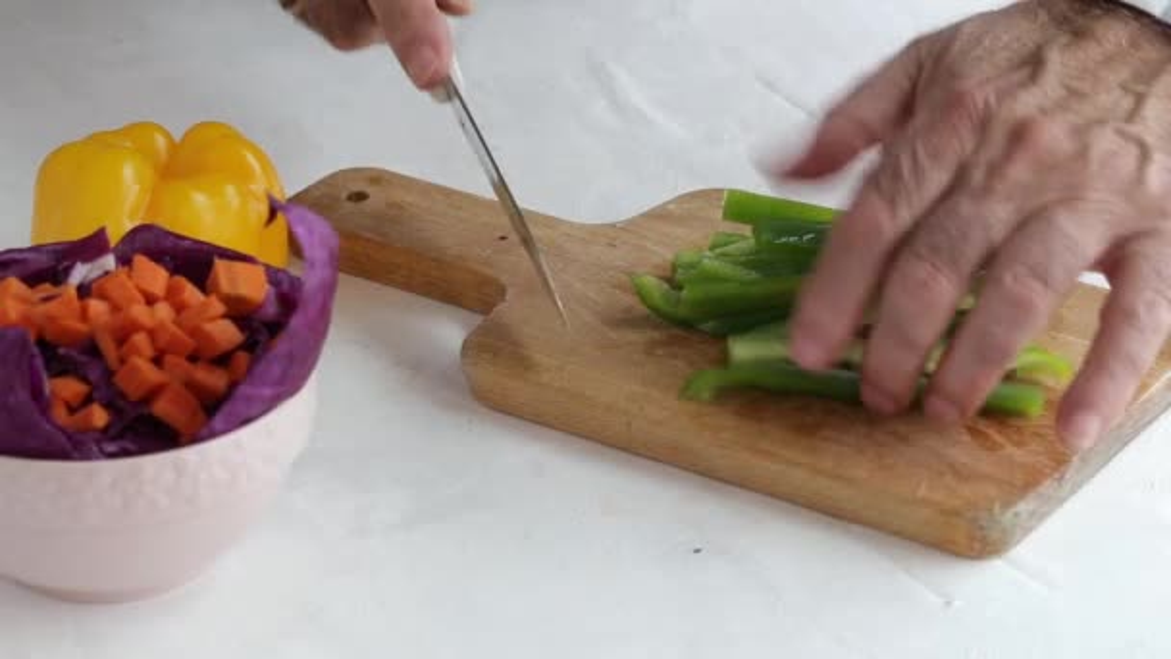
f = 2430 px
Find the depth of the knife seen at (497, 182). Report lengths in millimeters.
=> 882 millimeters
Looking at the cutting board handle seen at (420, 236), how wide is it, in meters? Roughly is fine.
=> 0.04 meters
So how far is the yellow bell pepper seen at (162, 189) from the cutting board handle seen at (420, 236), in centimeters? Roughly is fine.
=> 11 centimeters
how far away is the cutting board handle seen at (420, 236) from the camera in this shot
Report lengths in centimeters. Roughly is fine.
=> 92 centimeters
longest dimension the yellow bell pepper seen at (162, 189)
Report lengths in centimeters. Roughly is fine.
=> 9 centimeters
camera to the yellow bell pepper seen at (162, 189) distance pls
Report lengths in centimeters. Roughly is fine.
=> 86 centimeters
